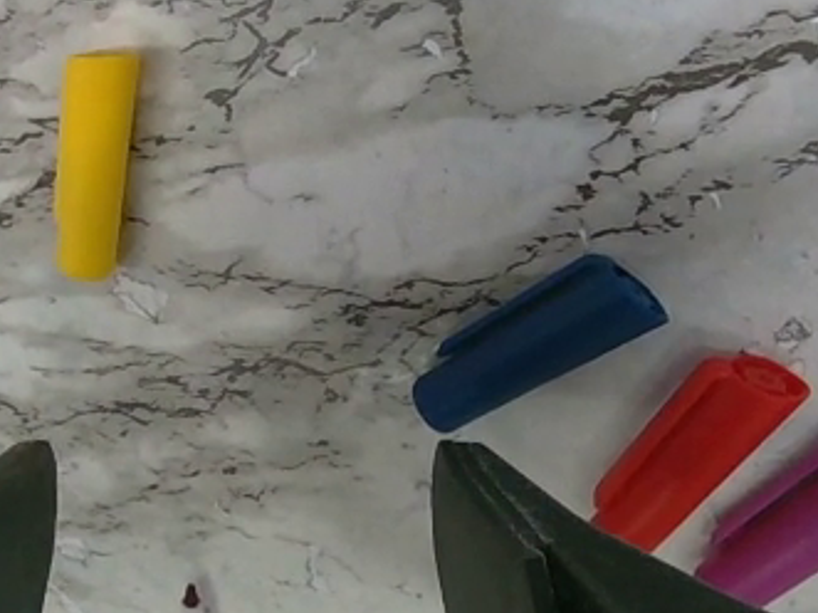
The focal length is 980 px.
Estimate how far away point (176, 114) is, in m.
0.167
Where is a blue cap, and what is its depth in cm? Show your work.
Location: (539, 342)
Endpoints: (412, 396), (639, 281)
Apparent size = sqrt((639 - 412)^2 + (396 - 281)^2) = 254 px
True size: about 4.1 cm
Depth = focal length * true size / apparent size = 980 * 4.1 / 254 = 15.8 cm
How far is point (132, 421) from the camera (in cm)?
19.9
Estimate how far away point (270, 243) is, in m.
0.171
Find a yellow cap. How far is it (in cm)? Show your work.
Location: (95, 159)
Endpoints: (84, 281), (105, 49)
Apparent size = sqrt((105 - 84)^2 + (281 - 49)^2) = 233 px
True size: about 4.1 cm
Depth = focal length * true size / apparent size = 980 * 4.1 / 233 = 17.2 cm
